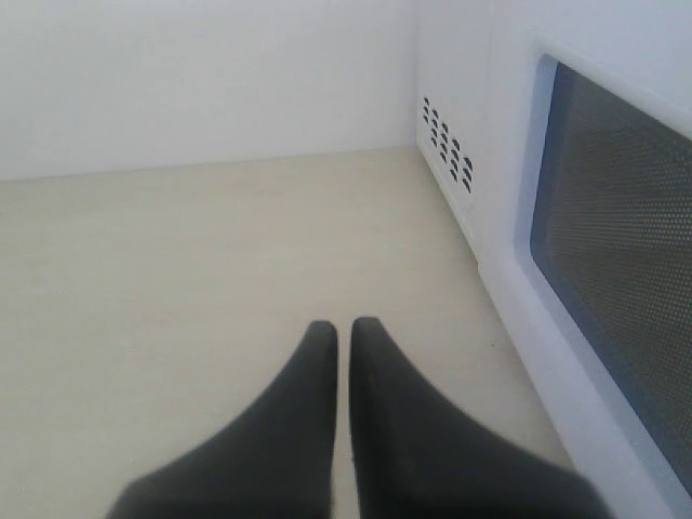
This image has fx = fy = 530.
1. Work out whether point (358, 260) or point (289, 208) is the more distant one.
Point (289, 208).
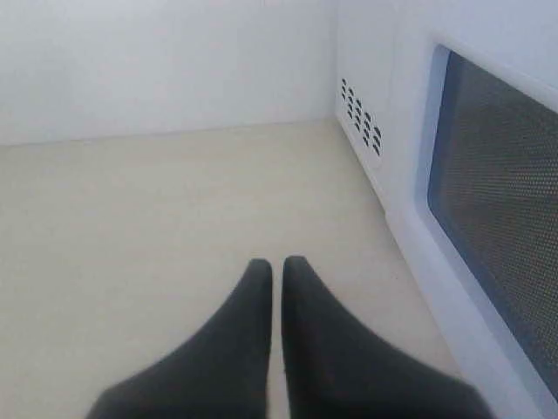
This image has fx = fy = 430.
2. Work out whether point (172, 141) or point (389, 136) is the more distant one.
Point (172, 141).
